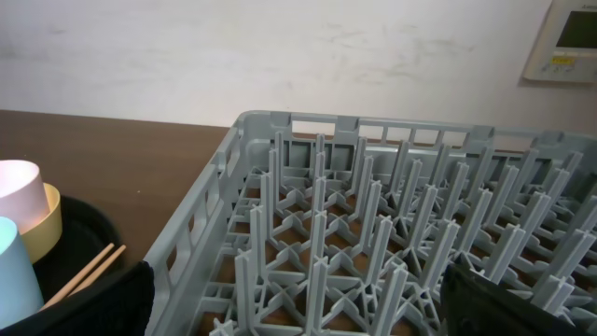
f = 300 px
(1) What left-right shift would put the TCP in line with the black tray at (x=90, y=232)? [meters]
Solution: About 0.235 meters left.
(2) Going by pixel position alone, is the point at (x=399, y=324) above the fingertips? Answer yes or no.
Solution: No.
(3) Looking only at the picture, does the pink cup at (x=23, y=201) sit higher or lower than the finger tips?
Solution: The pink cup at (x=23, y=201) is higher in the picture.
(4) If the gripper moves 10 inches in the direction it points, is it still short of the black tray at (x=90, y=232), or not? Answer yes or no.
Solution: no
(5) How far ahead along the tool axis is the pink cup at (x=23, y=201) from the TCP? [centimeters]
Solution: Around 16.2 centimeters forward.
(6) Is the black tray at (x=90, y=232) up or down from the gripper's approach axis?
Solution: It's down.
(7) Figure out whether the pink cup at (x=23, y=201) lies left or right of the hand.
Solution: Left for the pink cup at (x=23, y=201).
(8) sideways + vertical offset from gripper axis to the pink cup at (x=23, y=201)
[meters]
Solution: It's 0.249 meters left and 0.071 meters down.
